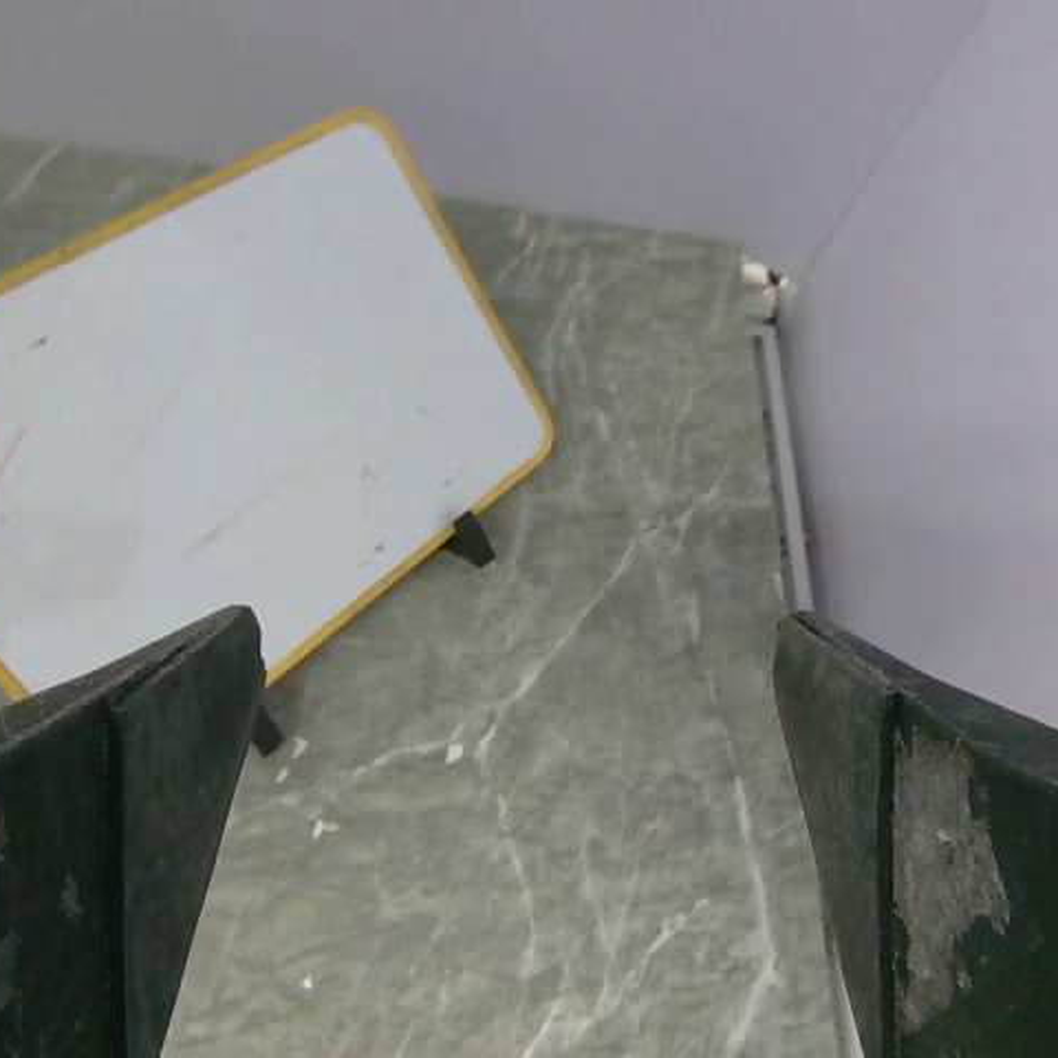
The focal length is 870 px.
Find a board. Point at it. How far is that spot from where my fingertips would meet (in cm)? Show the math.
Where the fingertips would meet: pixel (531, 620), depth ≈ 14.9 cm
Board: pixel (247, 395), depth ≈ 41.0 cm
Ahead = object depth − fingertip depth = 41.0 − 14.9 = 26.1 cm
Right of the fingertips ≈ -14.0 cm
Down from the fingertips ≈ -7.7 cm
Straight-line distance = √(ahead² + right² + down²) = √(26.1² + (-14.0)² + (-7.7)²) = 30.6 cm
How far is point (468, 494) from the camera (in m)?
0.479
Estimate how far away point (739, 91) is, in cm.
52.3
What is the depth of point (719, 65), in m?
0.508
